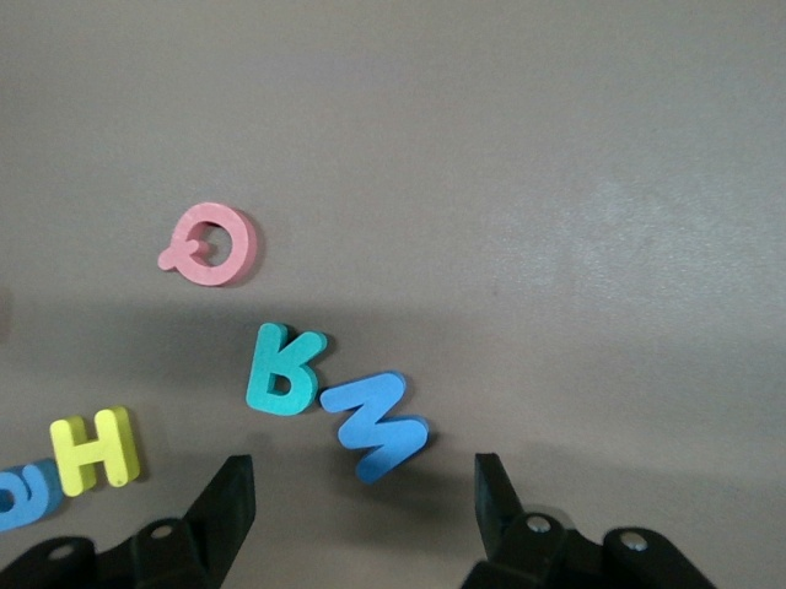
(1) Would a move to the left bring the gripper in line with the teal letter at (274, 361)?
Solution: yes
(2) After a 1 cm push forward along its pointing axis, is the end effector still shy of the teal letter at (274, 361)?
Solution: yes
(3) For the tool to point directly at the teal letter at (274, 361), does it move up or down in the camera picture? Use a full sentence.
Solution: The gripper, to aim squarely at the teal letter at (274, 361), must move in the image up.
